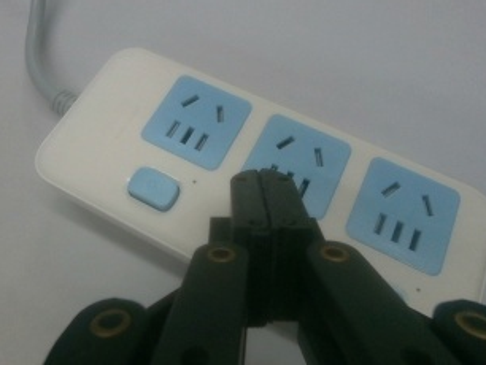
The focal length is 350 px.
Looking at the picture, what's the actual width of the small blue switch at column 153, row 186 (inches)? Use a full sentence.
From the image, the width of the small blue switch at column 153, row 186 is estimated at 0.5 inches.

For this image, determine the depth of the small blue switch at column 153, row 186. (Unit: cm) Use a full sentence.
The camera sees the small blue switch at column 153, row 186 at a depth of 12.5 centimetres.

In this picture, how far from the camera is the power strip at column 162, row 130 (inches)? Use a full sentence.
The depth of the power strip at column 162, row 130 is 5.3 inches.

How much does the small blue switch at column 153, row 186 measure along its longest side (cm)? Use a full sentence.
The length of the small blue switch at column 153, row 186 is about 1.8 centimetres.

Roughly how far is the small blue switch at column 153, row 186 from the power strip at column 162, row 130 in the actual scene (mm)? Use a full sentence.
The small blue switch at column 153, row 186 and the power strip at column 162, row 130 are 23 millimetres apart.

